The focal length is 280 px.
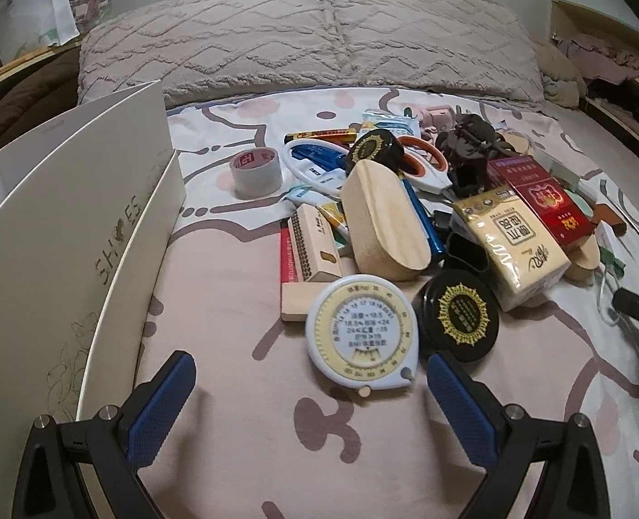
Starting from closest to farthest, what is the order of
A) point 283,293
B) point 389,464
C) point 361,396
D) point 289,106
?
point 389,464 < point 361,396 < point 283,293 < point 289,106

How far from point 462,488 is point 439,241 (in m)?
0.14

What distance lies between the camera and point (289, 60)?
473 mm

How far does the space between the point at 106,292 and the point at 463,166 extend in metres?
0.27

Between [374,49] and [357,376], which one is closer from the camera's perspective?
[357,376]

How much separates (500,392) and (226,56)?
661 millimetres

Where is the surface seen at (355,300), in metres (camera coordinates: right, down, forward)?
(0.016, 0.018, 0.123)

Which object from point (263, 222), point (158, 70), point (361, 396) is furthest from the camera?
point (158, 70)

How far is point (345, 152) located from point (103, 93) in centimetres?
59.2

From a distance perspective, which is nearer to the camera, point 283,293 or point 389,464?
point 389,464

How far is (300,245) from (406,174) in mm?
111

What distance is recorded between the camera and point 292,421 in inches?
4.31

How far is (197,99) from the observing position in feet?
1.55

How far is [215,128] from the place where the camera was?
0.33m

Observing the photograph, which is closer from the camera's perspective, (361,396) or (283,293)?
(361,396)

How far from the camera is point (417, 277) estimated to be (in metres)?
0.15

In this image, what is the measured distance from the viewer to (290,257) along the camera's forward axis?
16.9 cm

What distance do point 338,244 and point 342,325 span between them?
0.07 meters

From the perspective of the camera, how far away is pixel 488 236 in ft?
0.46

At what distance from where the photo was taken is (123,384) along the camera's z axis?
0.11 meters

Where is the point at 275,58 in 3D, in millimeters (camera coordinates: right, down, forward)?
(-87, -425, 467)

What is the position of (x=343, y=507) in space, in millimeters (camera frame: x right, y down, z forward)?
(12, 102, 81)

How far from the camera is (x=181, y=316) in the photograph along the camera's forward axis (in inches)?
5.92
